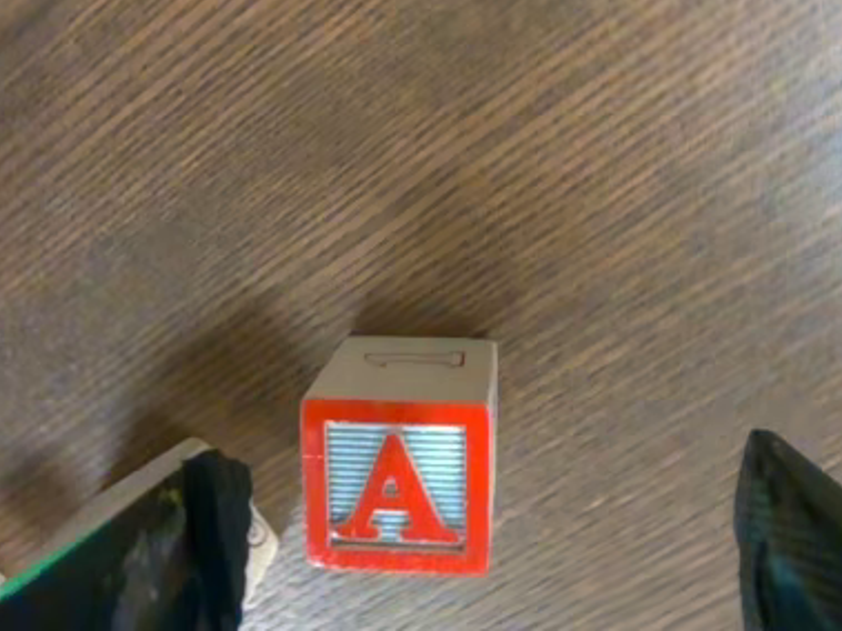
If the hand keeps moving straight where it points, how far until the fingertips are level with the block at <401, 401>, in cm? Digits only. 1.9
